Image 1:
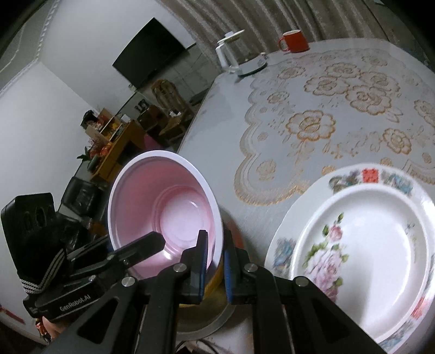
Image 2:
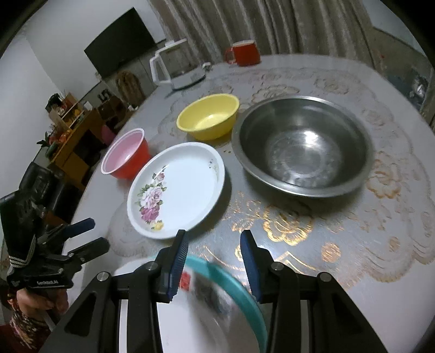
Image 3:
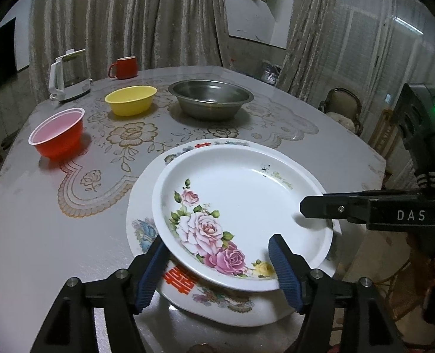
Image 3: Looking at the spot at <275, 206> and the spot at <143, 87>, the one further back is the spot at <143, 87>.
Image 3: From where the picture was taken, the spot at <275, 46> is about 7 feet away.
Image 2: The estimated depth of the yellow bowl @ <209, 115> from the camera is 1 foot.
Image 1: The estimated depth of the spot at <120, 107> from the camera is 8 feet.
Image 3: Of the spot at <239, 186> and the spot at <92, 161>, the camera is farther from the spot at <92, 161>.
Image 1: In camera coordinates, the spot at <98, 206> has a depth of 7 feet.
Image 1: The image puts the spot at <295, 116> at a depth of 1 foot.
